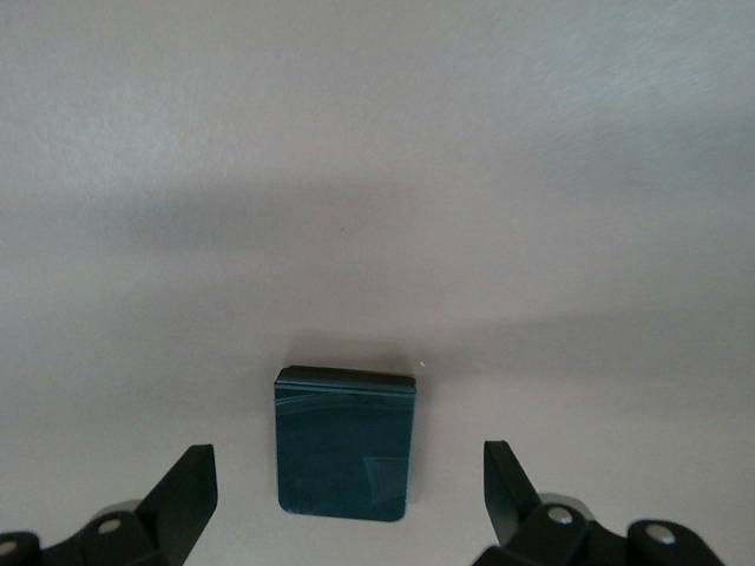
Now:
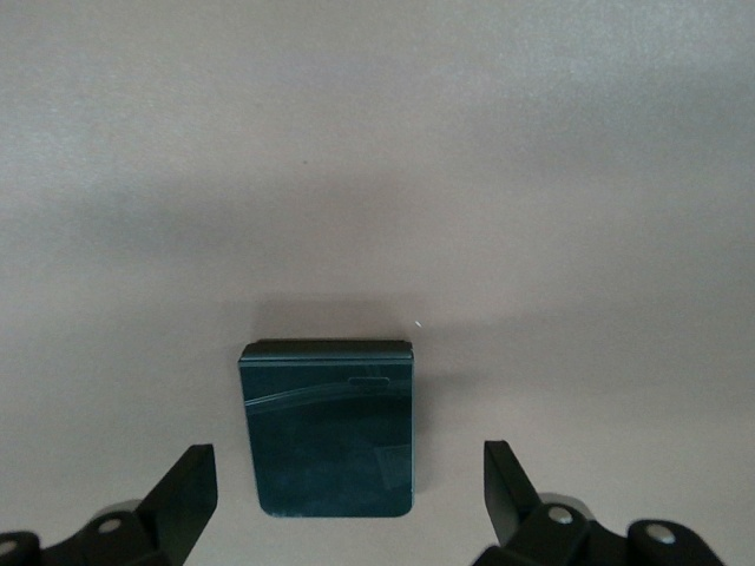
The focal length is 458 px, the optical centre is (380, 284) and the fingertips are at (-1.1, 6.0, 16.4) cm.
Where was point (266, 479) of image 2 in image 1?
[285, 479]
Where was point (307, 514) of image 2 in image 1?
[317, 513]
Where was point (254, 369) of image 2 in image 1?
[286, 390]
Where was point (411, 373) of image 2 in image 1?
[414, 403]
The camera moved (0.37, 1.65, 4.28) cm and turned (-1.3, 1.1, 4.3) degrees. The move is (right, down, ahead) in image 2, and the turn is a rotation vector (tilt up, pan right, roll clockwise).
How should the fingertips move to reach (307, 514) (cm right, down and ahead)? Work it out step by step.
Same point in image 1: (317, 513)
Lens distortion: small
With the camera's turn undone = (317, 513) rotated by (1.3, -1.1, -4.3) degrees = (326, 505)
Parallax in x = 326 - 307 = 19 px
Pixels from centre = 326 - 380 = -54 px
Depth = (focal length × move right - pixels from centre × move ahead) / parallax = (458 × 0.37 - (-54) × 4.28) / 19 = (169.46 - (-231.12)) / 19 = 400.58 / 19 = 21.1 cm
Right of the camera = (x - centre x) × depth / focal length = (307 - 380) × 21.1 / 458 = -3.4 cm
Down from the camera = (y - centre y) × depth / focal length = (514 - 284) × 21.1 / 458 = 10.6 cm
Offset = (right, down, depth) - fingertips = (-3.4, 10.6, 21.1) - (-1.1, 6.0, 16.4) = (-2.3, 4.6, 4.7) cm
Would closing now pinch that exact spot? no
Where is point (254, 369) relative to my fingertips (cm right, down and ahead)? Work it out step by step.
Same point in image 1: (286, 390)
Lens distortion: small
With the camera's turn undone = (286, 390) rotated by (1.3, -1.1, -4.3) degrees = (285, 387)
Parallax in x = 285 - 254 = 31 px
Pixels from centre = 285 - 380 = -95 px
Depth = (focal length × move right - pixels from centre × move ahead) / parallax = (458 × 0.37 - (-95) × 4.28) / 31 = (169.46 - (-406.6)) / 31 = 576.06 / 31 = 18.6 cm
Right of the camera = (x - centre x) × depth / focal length = (254 - 380) × 18.6 / 458 = -5.1 cm
Down from the camera = (y - centre y) × depth / focal length = (369 - 284) × 18.6 / 458 = 3.5 cm
Offset = (right, down, depth) - fingertips = (-5.1, 3.5, 18.6) - (-1.1, 6.0, 16.4) = (-4.0, -2.5, 2.2) cm
Would closing now pinch that exact spot? no
